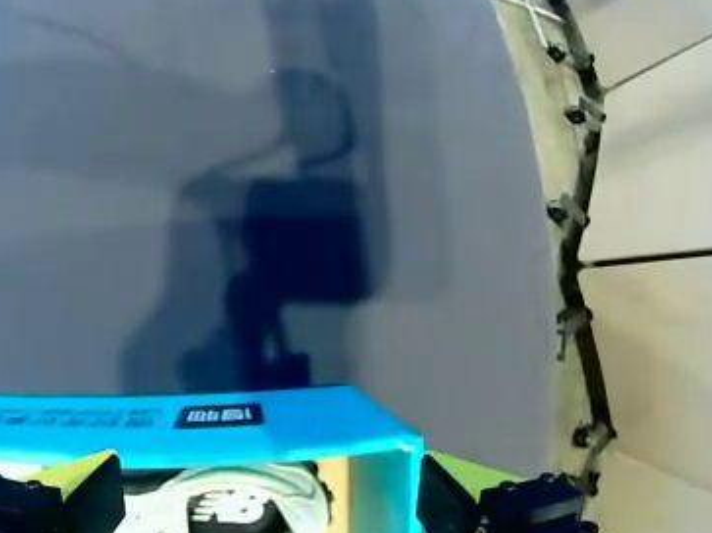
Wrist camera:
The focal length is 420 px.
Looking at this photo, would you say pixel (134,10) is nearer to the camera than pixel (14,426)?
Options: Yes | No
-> No
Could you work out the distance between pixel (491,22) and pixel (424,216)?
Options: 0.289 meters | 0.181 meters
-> 0.289 meters
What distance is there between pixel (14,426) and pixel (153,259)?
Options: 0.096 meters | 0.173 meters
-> 0.173 meters
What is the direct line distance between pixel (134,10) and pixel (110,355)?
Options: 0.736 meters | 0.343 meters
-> 0.343 meters
